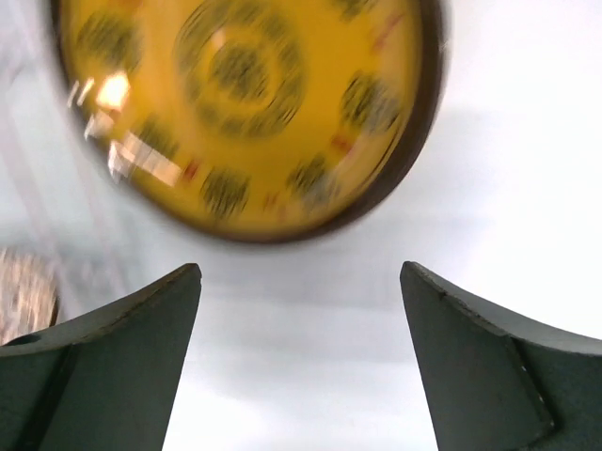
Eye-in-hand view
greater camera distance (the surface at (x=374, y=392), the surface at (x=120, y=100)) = The surface at (x=374, y=392)
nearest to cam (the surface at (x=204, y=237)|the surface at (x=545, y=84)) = The surface at (x=545, y=84)
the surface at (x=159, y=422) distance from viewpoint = 0.106 metres
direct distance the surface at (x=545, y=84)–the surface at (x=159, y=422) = 0.176 metres
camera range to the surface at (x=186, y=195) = 0.184 metres
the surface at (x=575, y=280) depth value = 0.168 metres
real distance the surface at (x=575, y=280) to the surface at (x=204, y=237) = 0.182 metres
